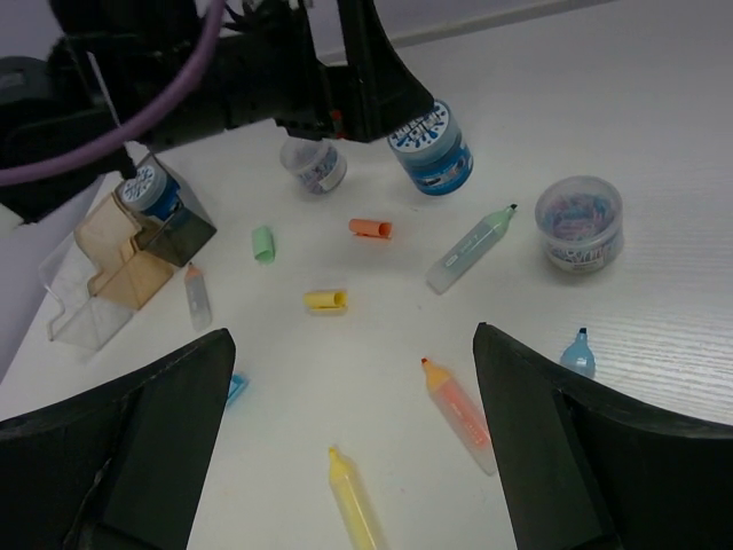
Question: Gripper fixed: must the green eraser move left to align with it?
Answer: no

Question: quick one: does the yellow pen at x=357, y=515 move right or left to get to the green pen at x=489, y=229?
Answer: right

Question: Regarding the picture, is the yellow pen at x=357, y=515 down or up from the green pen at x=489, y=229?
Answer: down

